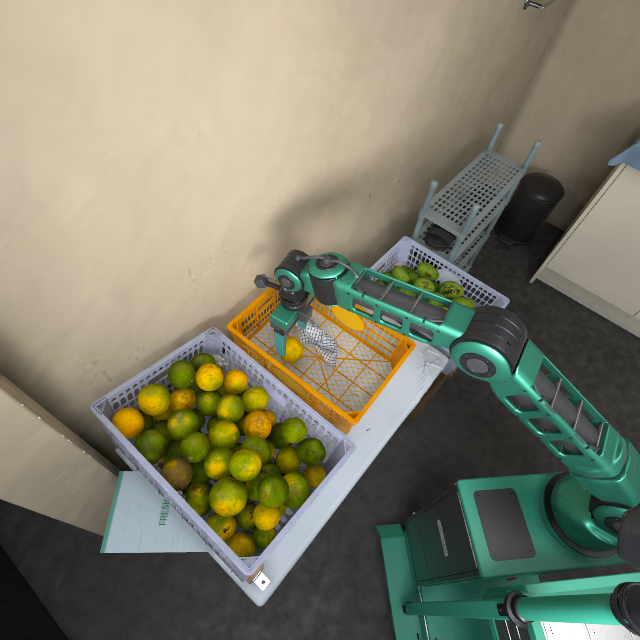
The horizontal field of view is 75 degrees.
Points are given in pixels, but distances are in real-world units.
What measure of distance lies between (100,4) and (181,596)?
168.0cm

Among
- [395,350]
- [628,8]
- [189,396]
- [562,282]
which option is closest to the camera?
[189,396]

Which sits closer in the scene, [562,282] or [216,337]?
[216,337]

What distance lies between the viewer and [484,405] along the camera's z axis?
6.474 ft

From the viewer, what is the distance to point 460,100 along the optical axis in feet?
5.349

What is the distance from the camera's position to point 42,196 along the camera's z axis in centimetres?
57.9

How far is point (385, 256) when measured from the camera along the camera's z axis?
155.5 centimetres

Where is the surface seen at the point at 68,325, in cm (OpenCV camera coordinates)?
(-45.2, 1.0, 74.9)

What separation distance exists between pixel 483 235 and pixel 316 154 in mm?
1350

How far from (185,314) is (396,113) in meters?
0.871

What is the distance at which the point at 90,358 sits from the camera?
2.769 feet

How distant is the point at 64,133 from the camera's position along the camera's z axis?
0.554m

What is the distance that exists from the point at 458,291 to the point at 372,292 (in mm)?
874

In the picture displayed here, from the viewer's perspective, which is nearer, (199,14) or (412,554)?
(199,14)

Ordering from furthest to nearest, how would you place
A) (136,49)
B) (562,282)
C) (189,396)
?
(562,282) → (189,396) → (136,49)

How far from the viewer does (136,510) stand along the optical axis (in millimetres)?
944

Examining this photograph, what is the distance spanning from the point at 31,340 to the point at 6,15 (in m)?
0.471

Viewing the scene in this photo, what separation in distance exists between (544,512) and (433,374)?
0.420m

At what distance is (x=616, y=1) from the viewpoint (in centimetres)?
190.1

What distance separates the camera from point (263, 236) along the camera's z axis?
3.562 feet

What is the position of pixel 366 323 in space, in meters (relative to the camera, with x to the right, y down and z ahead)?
(0.143, 0.011, 1.283)

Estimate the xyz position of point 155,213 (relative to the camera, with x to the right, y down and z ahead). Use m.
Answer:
(-0.298, -0.193, 0.756)

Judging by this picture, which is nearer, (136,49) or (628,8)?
(136,49)
